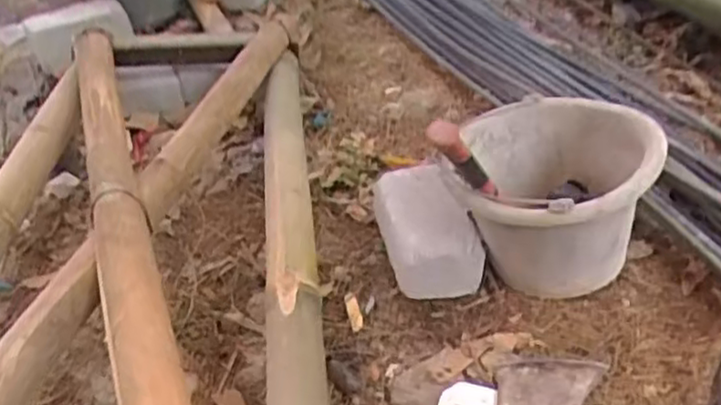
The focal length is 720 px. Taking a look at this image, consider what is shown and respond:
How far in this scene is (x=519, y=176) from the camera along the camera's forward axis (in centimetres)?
97.3

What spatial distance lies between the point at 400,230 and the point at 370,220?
0.459 feet

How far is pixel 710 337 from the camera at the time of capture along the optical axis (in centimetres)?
78.3

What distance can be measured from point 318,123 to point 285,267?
0.488m

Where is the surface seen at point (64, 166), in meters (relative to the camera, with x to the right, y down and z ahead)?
(-0.507, -0.062, 1.224)

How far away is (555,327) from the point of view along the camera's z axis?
32.10 inches

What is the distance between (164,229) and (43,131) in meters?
0.234

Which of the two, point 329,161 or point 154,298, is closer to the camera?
point 154,298

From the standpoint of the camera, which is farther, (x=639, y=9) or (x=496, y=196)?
(x=639, y=9)

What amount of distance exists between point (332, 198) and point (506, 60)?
442 millimetres

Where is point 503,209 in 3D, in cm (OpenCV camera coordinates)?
(15.2, 0.7, 76.0)

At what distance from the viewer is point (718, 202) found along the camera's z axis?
86.6 centimetres

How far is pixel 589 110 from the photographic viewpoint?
90.8 cm

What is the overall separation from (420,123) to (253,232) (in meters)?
0.378

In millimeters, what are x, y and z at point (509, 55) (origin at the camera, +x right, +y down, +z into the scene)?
(272, -269, 1305)

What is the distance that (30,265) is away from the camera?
1024mm

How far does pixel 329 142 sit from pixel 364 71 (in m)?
0.231

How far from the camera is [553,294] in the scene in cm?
89.5

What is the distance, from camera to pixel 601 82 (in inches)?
46.72

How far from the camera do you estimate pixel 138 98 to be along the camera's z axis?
1.317m

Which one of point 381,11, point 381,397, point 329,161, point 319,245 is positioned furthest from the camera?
point 381,11

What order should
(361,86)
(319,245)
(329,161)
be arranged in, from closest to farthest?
(319,245) < (329,161) < (361,86)

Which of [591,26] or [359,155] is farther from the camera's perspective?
[591,26]
